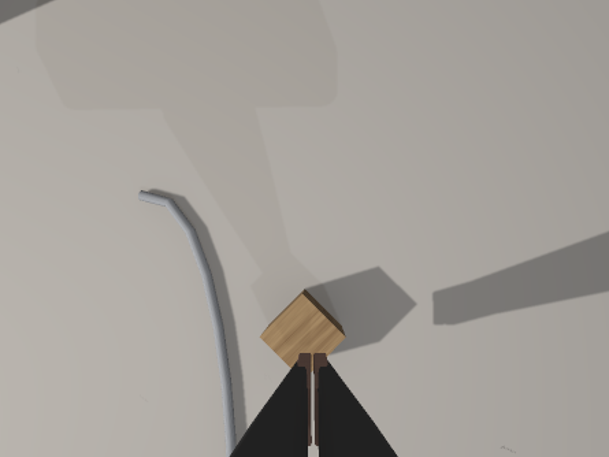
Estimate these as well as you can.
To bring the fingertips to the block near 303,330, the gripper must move 0 cm to the left, 1 cm up and 2 cm forward.
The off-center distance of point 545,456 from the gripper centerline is 13 cm to the right.
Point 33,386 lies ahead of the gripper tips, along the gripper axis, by 5 cm.
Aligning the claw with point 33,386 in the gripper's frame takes 16 cm to the left and 3 cm down.
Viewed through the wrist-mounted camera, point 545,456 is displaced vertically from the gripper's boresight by 6 cm down.
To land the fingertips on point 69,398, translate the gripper 14 cm to the left, 3 cm down and 5 cm forward.
